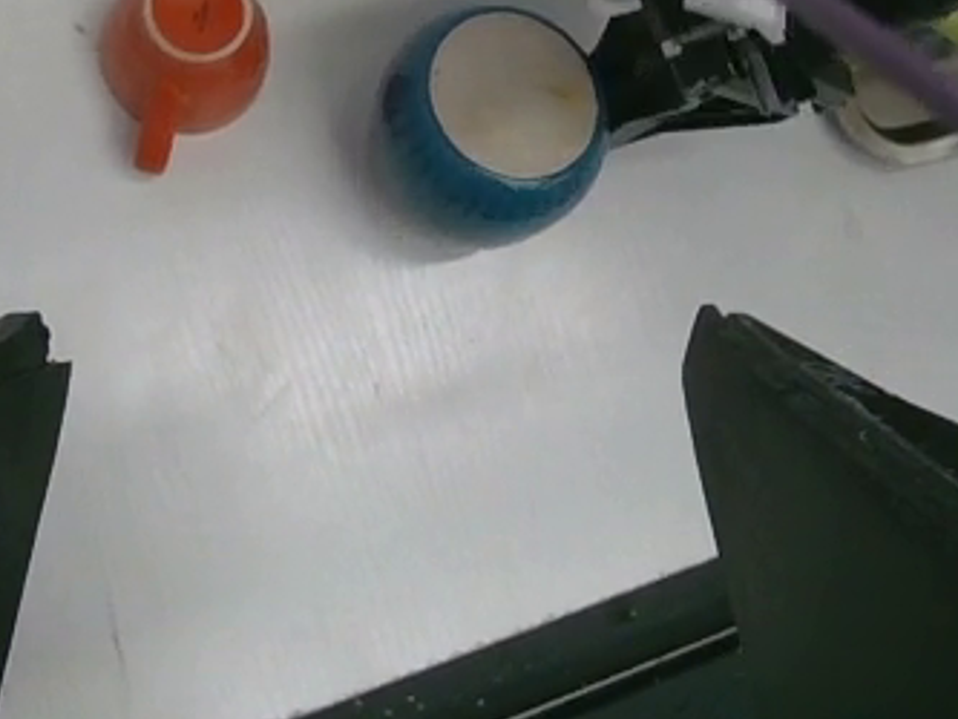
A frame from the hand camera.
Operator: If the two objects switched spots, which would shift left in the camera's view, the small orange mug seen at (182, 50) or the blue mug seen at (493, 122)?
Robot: The blue mug
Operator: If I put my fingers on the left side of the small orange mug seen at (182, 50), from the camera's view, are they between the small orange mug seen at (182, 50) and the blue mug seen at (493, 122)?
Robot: No
